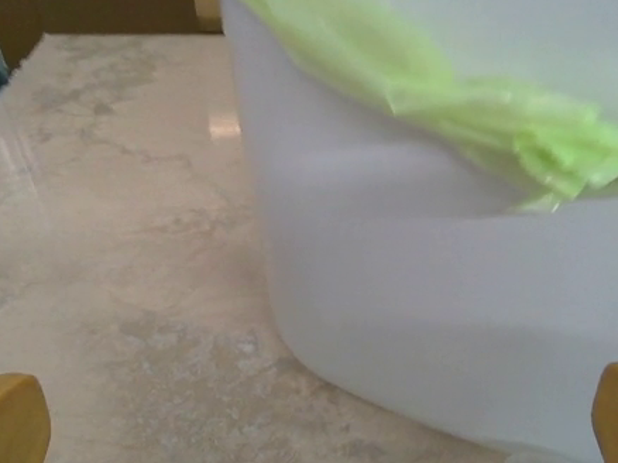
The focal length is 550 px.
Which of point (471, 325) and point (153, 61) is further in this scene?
point (153, 61)

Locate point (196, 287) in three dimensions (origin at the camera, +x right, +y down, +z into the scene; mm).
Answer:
(-62, 30, 309)

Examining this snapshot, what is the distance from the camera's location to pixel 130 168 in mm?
380

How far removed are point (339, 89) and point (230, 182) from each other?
25.0cm

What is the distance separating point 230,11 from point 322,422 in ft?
0.622

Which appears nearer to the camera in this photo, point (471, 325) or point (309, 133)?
point (309, 133)

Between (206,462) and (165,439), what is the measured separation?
0.022m

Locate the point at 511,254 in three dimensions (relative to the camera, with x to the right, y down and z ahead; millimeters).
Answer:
(57, 6, 155)

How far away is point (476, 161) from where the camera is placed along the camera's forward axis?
0.426 ft

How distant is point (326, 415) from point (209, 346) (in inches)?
2.69

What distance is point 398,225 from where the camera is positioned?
16.4 centimetres

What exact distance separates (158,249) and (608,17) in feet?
0.911

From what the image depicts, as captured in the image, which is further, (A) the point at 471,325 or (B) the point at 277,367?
(B) the point at 277,367

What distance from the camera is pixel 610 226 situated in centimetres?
13.7

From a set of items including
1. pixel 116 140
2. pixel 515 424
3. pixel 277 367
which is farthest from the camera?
pixel 116 140

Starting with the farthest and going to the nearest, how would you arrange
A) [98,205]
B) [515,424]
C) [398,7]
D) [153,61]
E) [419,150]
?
[153,61], [98,205], [515,424], [419,150], [398,7]

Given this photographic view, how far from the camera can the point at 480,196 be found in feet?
0.470

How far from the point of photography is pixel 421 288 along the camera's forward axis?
0.593 feet

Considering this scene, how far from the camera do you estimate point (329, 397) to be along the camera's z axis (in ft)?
0.869

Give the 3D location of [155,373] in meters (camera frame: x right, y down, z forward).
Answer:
(-0.074, 0.069, 0.273)

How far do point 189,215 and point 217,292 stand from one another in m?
0.066

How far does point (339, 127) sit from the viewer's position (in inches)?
5.65

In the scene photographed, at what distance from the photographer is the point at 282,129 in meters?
0.153
